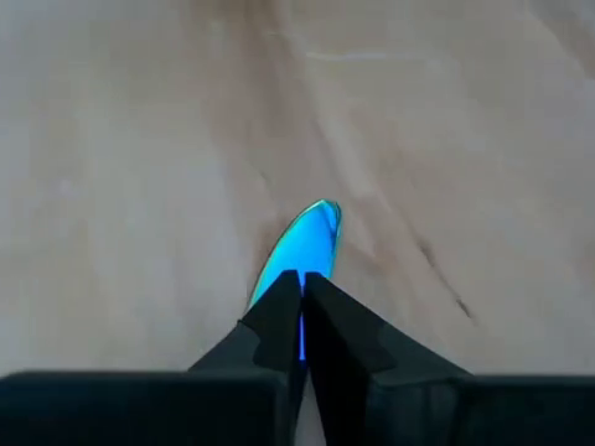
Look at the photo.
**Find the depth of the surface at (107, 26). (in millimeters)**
143 mm, roughly.

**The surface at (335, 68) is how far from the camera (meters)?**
Around 0.137 m.

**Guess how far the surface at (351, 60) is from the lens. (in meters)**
Estimated at 0.139 m.

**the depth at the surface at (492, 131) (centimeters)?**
Roughly 13.0 cm.

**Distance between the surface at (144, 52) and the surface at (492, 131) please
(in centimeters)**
Around 11.9 cm.

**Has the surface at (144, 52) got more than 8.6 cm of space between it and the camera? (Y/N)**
Y

